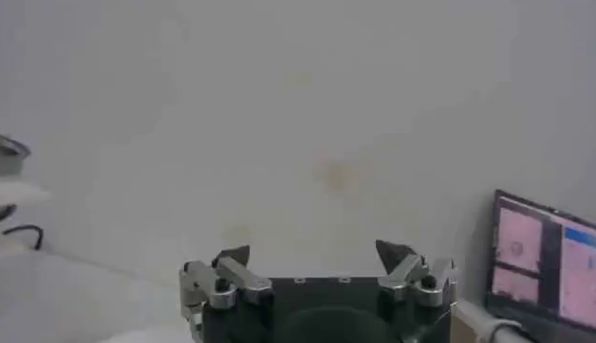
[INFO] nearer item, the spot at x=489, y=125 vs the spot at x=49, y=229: The spot at x=49, y=229
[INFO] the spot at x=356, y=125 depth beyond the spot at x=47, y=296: 205 millimetres
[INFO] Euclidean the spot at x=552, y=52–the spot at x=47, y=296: 1133 millimetres
